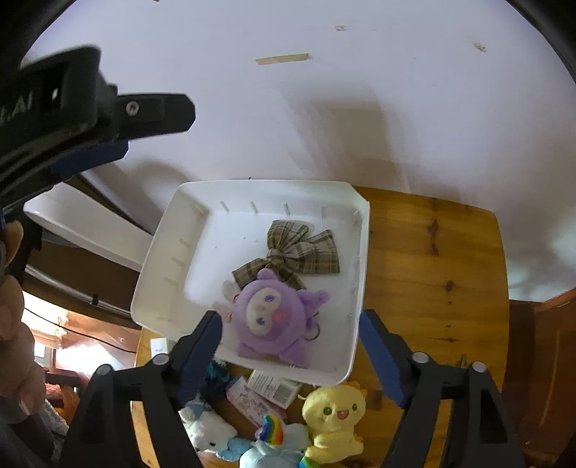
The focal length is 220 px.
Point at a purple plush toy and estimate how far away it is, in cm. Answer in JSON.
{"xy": [273, 314], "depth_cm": 24.5}
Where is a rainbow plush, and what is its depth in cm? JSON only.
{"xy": [270, 434], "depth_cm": 18.9}
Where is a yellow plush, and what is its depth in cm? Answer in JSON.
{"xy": [331, 410], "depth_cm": 20.0}
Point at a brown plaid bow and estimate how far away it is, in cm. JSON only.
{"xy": [291, 255], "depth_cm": 32.4}
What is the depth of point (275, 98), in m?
0.27
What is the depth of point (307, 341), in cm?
28.1
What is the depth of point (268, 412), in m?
0.23
